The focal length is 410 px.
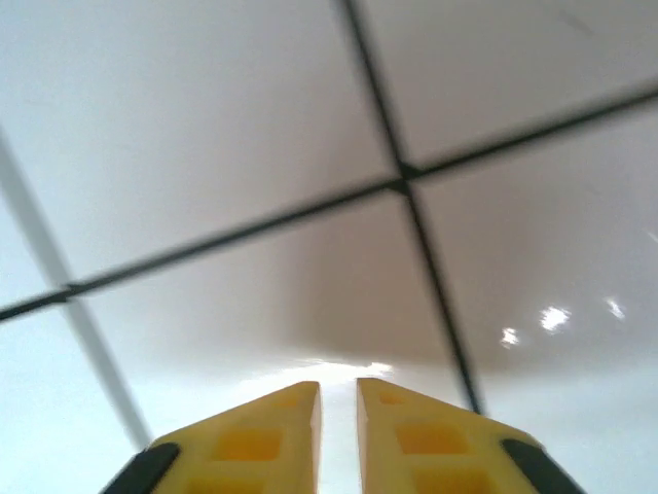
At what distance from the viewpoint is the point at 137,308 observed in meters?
0.11

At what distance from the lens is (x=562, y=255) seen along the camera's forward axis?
90mm

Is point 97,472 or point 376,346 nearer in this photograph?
point 376,346

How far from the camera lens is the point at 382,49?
8.6 centimetres

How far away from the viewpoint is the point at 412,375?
0.343ft

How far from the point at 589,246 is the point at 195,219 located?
0.305ft

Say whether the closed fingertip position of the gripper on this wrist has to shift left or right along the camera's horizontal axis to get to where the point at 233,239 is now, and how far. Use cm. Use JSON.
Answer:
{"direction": "left", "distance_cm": 2.6}

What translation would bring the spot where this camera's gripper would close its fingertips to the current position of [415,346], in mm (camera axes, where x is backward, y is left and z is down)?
(-9, -20, -11)

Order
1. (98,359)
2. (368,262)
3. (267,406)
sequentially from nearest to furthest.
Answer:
(267,406), (368,262), (98,359)

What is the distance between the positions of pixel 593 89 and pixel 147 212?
4.16 inches

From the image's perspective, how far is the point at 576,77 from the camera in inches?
3.19

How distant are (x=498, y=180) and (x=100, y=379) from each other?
0.409ft

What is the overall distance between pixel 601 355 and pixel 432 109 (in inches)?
2.74

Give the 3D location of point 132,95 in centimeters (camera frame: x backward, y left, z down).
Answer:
(-9.7, 4.8, -3.8)

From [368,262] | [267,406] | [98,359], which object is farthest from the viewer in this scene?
[98,359]

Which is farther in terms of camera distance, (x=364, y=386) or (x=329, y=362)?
(x=329, y=362)

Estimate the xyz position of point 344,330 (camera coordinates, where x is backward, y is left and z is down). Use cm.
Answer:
(-10.4, -0.4, 2.0)

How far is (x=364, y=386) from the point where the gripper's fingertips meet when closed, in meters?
0.01

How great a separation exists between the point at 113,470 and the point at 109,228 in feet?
0.27

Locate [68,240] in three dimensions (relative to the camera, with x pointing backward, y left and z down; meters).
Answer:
(-0.111, 0.072, -0.003)

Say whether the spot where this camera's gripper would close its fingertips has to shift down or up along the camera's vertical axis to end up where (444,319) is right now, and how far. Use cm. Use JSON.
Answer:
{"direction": "up", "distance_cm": 1.8}

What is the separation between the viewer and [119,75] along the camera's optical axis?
0.10 m

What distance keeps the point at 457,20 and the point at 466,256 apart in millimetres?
50

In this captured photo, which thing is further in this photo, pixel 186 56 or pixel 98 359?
pixel 98 359

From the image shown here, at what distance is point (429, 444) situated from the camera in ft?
0.23

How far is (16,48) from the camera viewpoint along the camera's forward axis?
0.326 feet

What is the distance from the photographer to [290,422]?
0.07 metres
